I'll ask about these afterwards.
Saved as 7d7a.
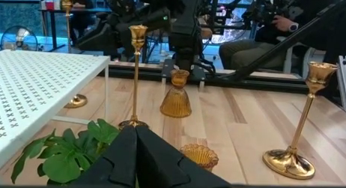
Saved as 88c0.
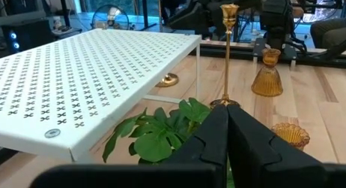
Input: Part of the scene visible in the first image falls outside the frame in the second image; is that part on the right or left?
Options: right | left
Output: right
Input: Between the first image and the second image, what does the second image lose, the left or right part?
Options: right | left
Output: right
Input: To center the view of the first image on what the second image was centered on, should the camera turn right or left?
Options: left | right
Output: left
